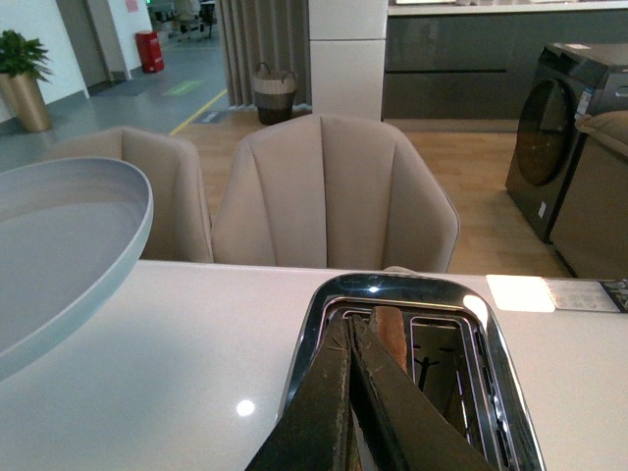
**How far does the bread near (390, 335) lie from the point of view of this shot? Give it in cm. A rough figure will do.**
23

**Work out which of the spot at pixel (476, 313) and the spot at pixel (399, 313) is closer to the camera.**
spot at pixel (399, 313)

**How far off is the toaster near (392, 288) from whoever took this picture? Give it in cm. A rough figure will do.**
33

